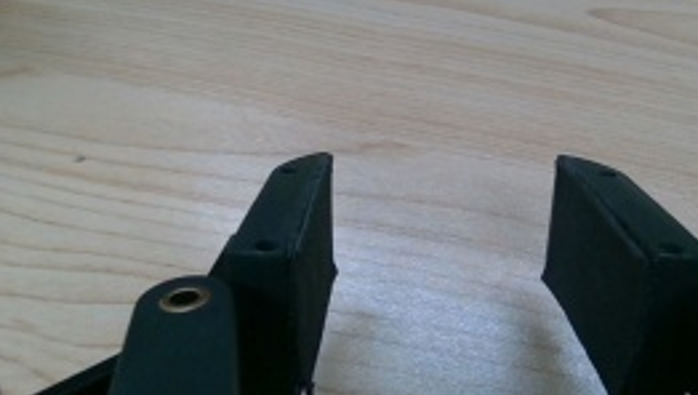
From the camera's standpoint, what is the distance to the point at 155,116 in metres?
0.158

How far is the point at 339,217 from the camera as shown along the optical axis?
13.4 centimetres

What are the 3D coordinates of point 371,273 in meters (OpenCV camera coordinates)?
(0.005, 0.016, 0.126)

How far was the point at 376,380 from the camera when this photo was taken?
0.114 m

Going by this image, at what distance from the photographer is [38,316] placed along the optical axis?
13.0cm

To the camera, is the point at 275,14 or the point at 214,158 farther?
the point at 275,14

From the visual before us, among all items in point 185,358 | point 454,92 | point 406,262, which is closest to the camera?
point 185,358

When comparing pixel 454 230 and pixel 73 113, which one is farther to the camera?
pixel 73 113

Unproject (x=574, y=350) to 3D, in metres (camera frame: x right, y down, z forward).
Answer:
(0.044, 0.030, 0.112)

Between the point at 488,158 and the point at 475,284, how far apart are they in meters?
0.033

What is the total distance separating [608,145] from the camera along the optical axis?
0.137m

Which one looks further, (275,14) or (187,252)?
(275,14)

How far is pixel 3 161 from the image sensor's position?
0.155 metres

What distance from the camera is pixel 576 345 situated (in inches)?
4.43

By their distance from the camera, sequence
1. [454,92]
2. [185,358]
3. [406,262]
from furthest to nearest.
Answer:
[454,92] > [406,262] > [185,358]

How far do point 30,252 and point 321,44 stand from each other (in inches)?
3.56

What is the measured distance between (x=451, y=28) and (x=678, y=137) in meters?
0.068

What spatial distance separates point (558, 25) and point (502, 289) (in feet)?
0.278

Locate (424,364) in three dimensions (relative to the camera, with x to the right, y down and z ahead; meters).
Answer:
(0.015, 0.032, 0.114)

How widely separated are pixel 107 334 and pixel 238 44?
88mm

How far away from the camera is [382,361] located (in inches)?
4.55

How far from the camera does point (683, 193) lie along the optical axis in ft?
0.418
